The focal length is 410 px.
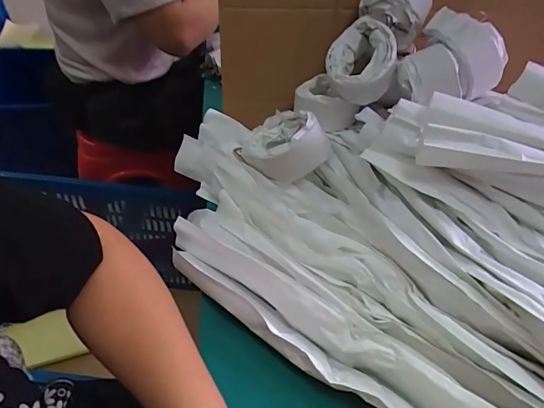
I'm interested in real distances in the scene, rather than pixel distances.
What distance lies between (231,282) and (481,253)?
10.34 inches

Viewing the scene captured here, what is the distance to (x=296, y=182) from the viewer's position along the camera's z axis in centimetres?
52.3

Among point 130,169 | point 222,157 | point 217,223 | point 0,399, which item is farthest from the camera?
point 130,169

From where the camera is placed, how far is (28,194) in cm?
32.7

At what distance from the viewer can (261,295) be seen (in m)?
0.445

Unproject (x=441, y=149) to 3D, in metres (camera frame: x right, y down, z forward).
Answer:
(0.165, -0.053, 0.393)

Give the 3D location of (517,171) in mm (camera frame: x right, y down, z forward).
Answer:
(238, -32, 388)

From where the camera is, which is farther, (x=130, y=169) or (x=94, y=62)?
(x=130, y=169)

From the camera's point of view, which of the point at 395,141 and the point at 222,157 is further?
the point at 222,157

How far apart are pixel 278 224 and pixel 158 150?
0.658 m

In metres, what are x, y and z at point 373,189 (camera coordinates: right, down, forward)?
(0.117, -0.017, 0.469)

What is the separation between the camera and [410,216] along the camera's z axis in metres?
0.436

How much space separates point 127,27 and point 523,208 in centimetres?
77.8

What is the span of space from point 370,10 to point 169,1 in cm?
41.4

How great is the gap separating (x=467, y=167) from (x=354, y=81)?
7.39 inches

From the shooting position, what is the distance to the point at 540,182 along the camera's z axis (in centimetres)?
39.1

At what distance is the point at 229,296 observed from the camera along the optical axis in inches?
17.07

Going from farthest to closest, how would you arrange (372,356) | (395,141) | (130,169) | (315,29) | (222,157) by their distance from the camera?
(130,169) > (315,29) > (222,157) > (395,141) > (372,356)

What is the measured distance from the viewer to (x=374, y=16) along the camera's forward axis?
21.01 inches

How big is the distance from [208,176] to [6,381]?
1.201ft

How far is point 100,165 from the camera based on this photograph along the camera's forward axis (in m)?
1.125

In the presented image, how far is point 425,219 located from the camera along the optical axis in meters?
0.429

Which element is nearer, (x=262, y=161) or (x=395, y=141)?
(x=395, y=141)
